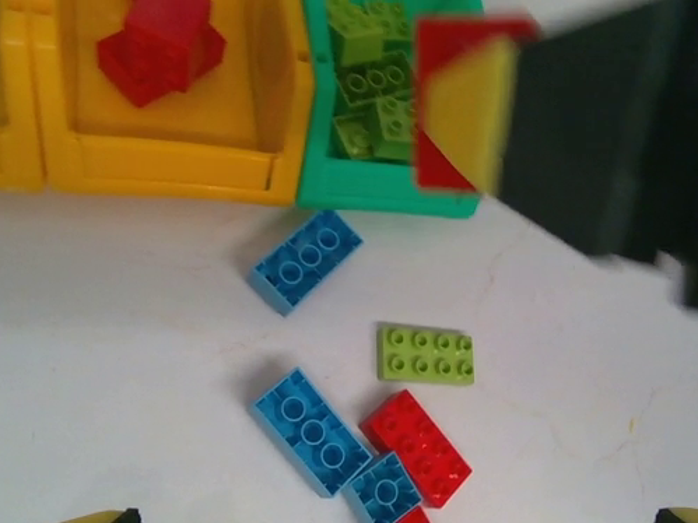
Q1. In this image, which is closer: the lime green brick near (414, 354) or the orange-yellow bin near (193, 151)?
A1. orange-yellow bin

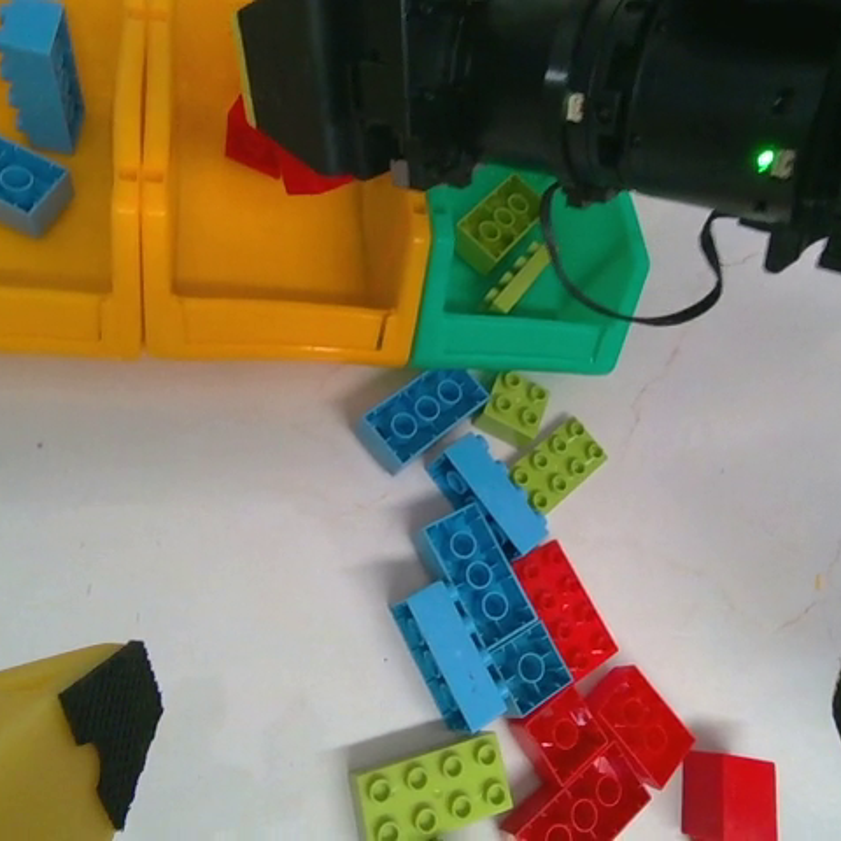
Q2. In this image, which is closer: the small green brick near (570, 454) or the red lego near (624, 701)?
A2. red lego

